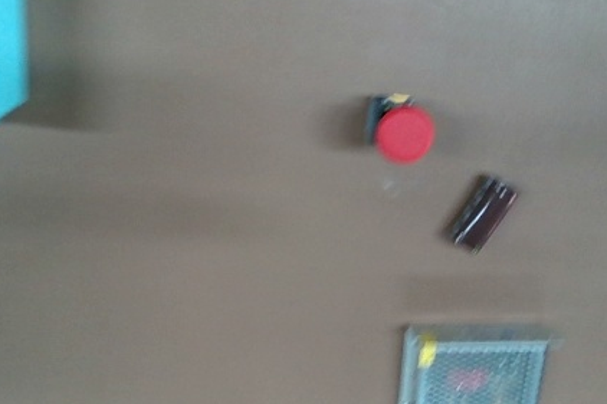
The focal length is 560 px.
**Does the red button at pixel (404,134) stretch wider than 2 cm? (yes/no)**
yes

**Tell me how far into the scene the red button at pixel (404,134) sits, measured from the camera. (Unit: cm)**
37.2

